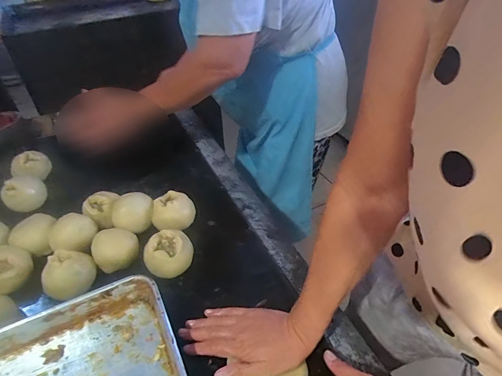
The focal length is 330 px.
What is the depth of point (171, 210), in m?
0.59
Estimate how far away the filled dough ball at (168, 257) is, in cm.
54.3
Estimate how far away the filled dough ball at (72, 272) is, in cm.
51.3
